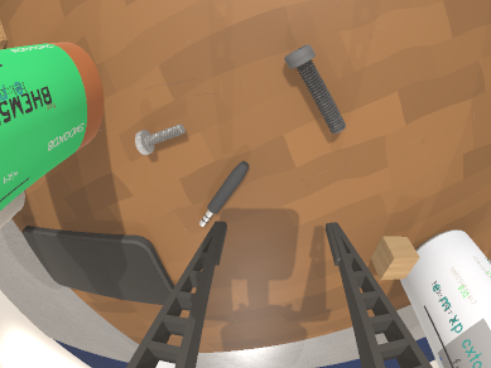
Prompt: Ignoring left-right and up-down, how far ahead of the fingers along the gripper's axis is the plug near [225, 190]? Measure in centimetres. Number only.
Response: 1.3

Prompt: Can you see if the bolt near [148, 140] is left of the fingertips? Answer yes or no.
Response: yes

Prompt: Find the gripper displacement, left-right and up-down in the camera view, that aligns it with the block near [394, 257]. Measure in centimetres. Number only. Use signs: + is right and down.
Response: (+7.0, +3.1)

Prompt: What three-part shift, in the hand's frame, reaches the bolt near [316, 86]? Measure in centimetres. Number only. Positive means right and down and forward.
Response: (+1.6, -6.3, +1.0)

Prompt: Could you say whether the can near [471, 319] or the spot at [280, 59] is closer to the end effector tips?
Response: spot at [280, 59]

